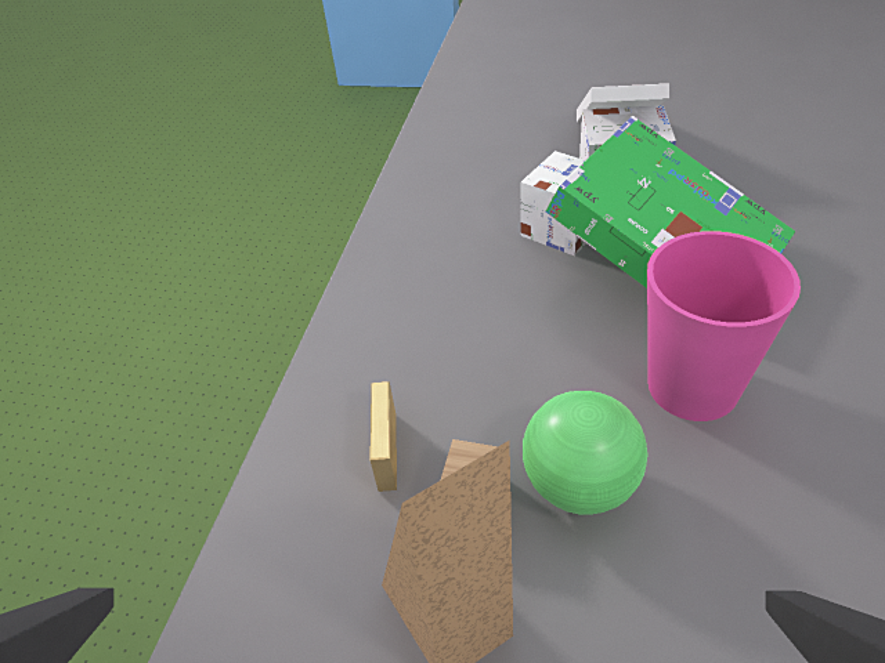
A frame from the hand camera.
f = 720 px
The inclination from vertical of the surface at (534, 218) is 0 degrees.
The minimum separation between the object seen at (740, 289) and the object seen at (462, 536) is 152 millimeters.
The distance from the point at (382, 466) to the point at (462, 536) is 146 millimeters.
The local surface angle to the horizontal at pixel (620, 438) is 36 degrees.
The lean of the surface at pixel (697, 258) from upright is 7 degrees.
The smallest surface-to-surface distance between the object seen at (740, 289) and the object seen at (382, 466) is 158 millimeters.
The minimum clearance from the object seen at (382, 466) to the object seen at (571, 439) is 73 millimeters.
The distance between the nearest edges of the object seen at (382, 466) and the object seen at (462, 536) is 46 millimeters.
